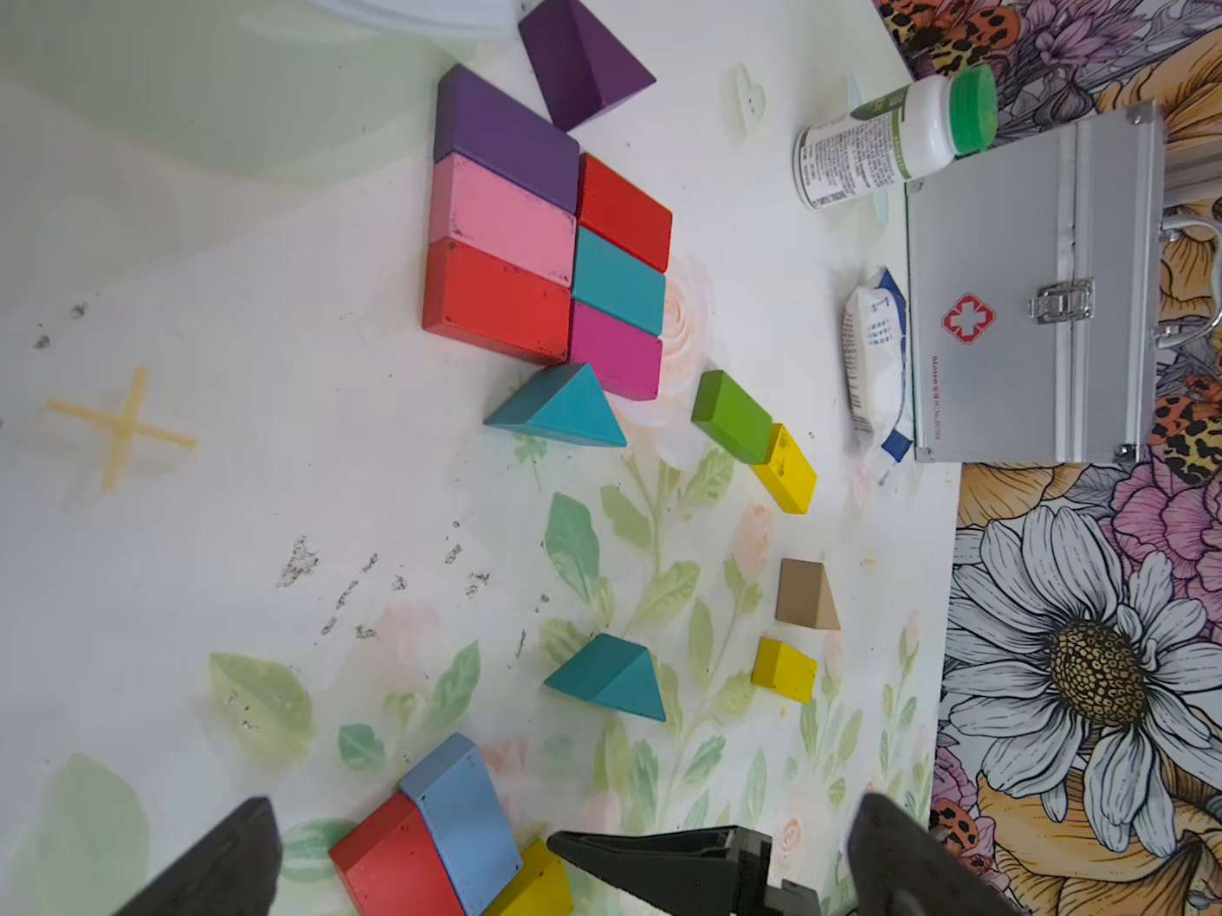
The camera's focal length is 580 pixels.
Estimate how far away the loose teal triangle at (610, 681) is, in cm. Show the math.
Real span ≈ 3.2 cm
Edge pixels: (603, 706), (624, 640)
Span in the image = √((624 - 603)² + (706 - 640)²) = 69 px
Distance = focal length · real span / span in the image = 580 · 3.2 / 69 = 26.9 cm
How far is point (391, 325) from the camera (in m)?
0.210
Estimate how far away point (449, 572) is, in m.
0.230
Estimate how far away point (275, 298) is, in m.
0.184
